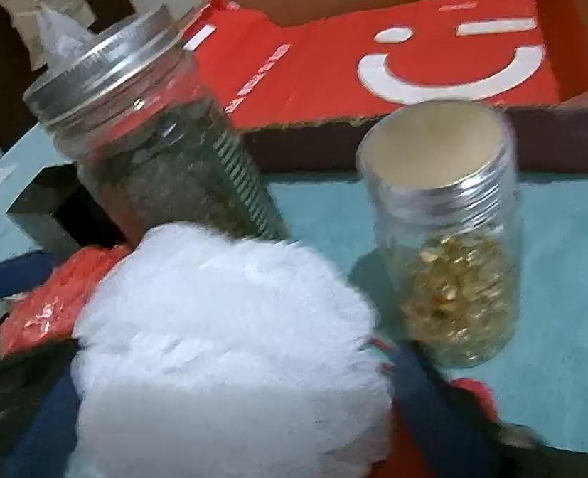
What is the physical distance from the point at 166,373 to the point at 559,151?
169 millimetres

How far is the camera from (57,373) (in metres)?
0.090

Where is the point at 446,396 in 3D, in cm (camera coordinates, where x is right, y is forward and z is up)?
(3.3, 8.6, -3.3)

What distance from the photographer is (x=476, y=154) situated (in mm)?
91

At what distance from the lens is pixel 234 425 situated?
0.087 meters

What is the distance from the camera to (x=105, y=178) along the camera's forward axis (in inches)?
5.00

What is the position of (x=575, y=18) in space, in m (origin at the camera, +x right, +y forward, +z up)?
(0.183, 0.210, 0.135)

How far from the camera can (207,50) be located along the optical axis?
15.47 inches

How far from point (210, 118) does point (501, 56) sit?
21.9 centimetres

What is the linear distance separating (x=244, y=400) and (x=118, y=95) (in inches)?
3.38

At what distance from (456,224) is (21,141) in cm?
71.5

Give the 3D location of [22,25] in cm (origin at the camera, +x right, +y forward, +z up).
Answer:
(-85.5, 109.0, 69.3)

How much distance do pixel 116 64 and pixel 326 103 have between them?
0.637 feet

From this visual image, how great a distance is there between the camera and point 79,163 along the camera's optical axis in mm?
127

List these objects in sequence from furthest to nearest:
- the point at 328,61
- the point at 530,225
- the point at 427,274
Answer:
the point at 328,61, the point at 530,225, the point at 427,274

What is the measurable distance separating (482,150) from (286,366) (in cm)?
6.5

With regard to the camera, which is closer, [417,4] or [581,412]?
[581,412]

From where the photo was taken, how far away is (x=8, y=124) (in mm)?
1130

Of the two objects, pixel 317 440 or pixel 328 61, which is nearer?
pixel 317 440

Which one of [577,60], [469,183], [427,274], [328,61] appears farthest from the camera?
[328,61]

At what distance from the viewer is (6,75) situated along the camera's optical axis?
1100 mm

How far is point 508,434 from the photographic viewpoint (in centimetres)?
7.3
